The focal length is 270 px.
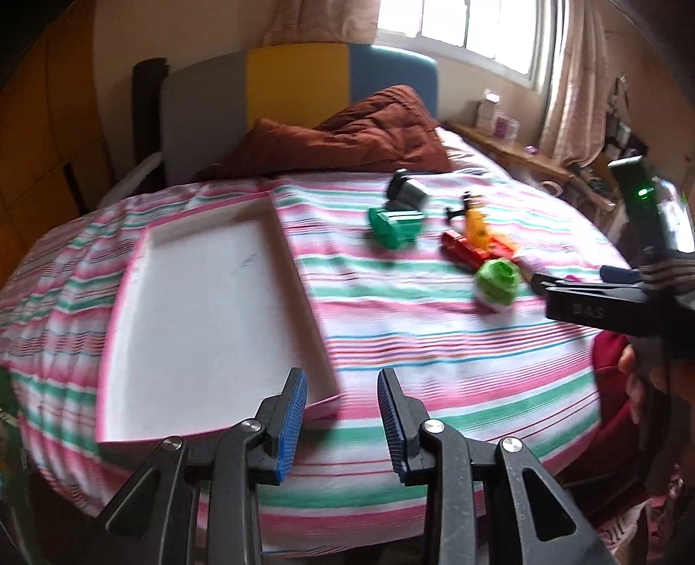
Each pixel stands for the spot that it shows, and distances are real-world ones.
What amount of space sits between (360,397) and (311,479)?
0.225 ft

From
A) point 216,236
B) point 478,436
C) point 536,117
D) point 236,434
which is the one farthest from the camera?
point 536,117

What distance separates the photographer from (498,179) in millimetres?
533

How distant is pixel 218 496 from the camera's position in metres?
0.05

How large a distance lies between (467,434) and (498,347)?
97 millimetres

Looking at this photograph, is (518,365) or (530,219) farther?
(530,219)

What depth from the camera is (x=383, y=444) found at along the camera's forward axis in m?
0.16

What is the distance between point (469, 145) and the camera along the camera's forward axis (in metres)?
0.93

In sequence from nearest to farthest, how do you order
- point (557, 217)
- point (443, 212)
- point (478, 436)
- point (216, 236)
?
point (478, 436), point (216, 236), point (443, 212), point (557, 217)

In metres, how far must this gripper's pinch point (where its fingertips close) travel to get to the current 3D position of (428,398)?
0.09

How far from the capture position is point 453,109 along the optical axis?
1039mm

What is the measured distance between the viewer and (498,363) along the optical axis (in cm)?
20.8

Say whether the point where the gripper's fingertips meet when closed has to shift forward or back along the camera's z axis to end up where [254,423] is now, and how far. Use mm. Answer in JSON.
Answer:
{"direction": "back", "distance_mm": 55}

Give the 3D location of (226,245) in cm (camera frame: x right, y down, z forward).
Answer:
(-13.9, -7.0, 29.7)

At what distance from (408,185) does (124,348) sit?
0.41 meters

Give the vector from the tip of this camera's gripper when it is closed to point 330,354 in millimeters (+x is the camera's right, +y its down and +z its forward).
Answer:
(-7, -1, 41)

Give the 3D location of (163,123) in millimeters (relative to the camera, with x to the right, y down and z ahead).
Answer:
(-695, -703, 687)

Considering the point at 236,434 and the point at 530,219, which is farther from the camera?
the point at 530,219

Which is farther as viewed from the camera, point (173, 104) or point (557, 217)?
point (173, 104)

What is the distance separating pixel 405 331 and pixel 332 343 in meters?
0.07

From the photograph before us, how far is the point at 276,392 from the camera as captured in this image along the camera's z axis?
0.18 m

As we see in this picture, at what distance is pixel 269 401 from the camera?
9.1 centimetres

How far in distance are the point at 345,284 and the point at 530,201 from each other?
55.4 centimetres

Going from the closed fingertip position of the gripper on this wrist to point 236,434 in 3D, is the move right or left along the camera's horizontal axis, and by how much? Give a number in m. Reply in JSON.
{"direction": "left", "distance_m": 0.032}

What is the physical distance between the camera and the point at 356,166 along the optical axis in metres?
0.46

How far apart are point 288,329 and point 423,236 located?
22.5 centimetres

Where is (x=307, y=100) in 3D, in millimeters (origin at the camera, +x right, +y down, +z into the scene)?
(-123, -730, 752)
